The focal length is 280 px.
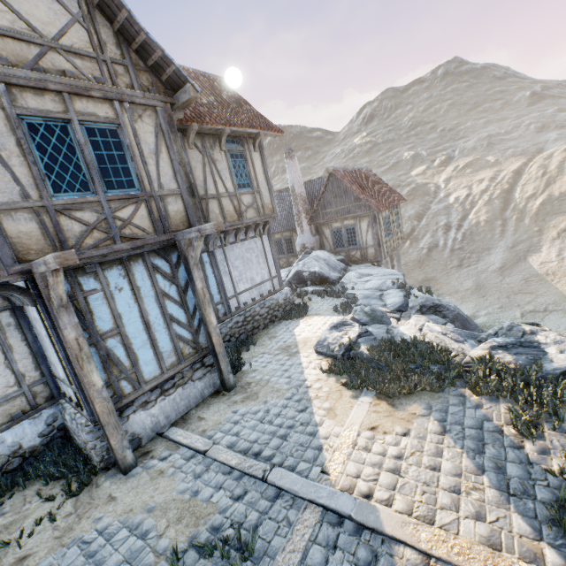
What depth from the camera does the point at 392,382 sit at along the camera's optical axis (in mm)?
5855

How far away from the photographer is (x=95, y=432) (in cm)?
534

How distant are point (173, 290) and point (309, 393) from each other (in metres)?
3.94

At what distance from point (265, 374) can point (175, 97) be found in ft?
23.5

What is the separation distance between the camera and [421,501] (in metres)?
3.66

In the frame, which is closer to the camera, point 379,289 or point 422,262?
point 379,289

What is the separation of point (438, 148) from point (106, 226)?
8045 cm

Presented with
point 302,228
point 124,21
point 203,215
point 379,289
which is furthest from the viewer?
point 302,228

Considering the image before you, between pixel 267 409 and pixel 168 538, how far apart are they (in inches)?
106

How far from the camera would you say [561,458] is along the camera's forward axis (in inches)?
149

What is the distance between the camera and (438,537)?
3.20 meters

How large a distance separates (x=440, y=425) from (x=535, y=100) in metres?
103

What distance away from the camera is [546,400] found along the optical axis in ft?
15.0

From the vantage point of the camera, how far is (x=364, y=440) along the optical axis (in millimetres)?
4781

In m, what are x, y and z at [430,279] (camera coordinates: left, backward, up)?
(-18.24, -35.06, 0.49)

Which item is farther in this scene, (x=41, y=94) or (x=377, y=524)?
(x=41, y=94)

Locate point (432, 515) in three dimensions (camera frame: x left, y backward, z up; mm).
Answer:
(-1844, -3480, -2855)

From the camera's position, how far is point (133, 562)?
3746 mm

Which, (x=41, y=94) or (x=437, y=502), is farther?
(x=41, y=94)

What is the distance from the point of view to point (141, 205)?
5.98 metres

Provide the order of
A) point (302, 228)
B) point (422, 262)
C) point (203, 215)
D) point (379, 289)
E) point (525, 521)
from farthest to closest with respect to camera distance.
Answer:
point (422, 262) > point (302, 228) > point (379, 289) > point (203, 215) > point (525, 521)

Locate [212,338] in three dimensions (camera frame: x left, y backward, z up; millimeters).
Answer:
(1700, -6844, -1337)

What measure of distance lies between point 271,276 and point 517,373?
26.8 ft
